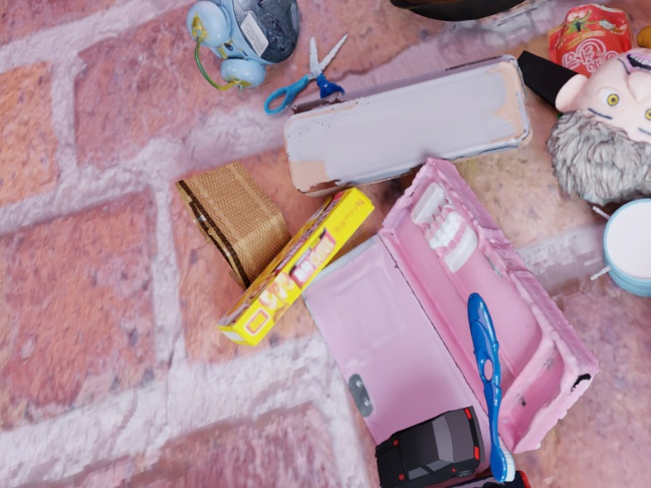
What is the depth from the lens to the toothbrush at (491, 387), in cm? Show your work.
Edge pixels: (478, 294), (505, 482)
True span across the line of sight ≈ 13.1 cm
Span in the image = √((505 − 478)² + (482 − 294)²) = 190 px
Focal length ≈ 920 px
Depth = focal length × true span / span in the image = 920 × 13.1 / 190 = 63.4 cm
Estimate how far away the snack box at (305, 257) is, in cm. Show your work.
Edge pixels: (361, 191), (231, 341)
True span across the line of sight ≈ 16.6 cm
Span in the image = √((361 − 231)² + (341 − 191)²) = 198 px
Depth = focal length × true span / span in the image = 920 × 16.6 / 198 = 77.1 cm
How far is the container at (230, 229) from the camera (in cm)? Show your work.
Edge pixels: (179, 180), (251, 283)
True span across the line of sight ≈ 11.3 cm
Span in the image = √((251 − 179)² + (283 − 180)²) = 126 px
Depth = focal length × true span / span in the image = 920 × 11.3 / 126 = 82.5 cm
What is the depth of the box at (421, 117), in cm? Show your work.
Edge pixels: (285, 153), (525, 96)
True span across the line of sight ≈ 22.0 cm
Span in the image = √((525 − 285)² + (153 − 96)²) = 247 px
Depth = focal length × true span / span in the image = 920 × 22.0 / 247 = 81.9 cm
